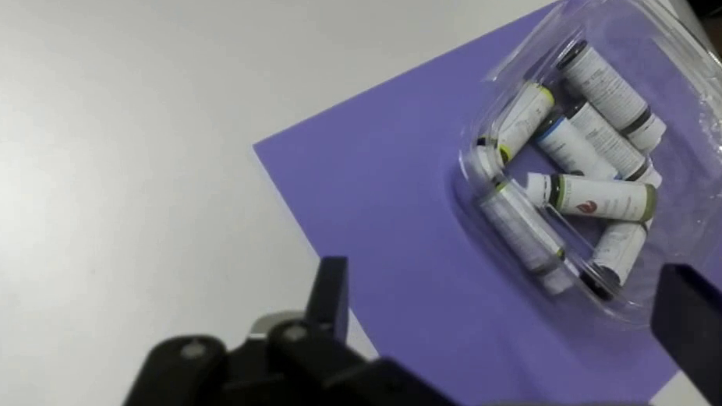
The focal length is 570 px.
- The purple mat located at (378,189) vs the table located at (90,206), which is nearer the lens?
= table
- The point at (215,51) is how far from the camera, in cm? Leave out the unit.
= 32.9
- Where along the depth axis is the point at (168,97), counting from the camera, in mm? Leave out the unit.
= 314
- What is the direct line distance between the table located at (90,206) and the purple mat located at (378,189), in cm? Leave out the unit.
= 14.9
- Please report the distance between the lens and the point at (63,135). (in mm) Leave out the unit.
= 295
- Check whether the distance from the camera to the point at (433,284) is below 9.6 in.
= No
